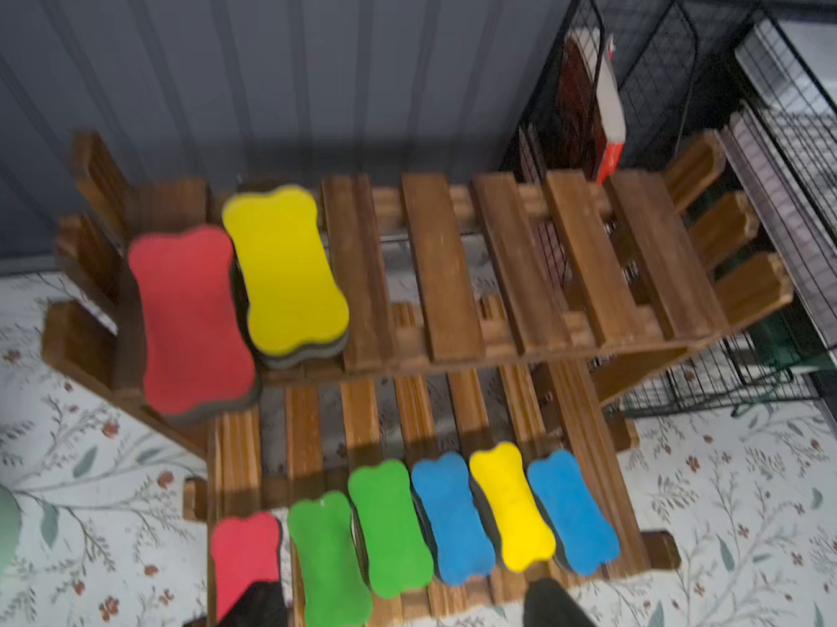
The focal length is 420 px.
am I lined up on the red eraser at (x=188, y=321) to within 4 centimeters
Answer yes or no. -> No
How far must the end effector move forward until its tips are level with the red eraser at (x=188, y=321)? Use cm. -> It's 7.9 centimeters.
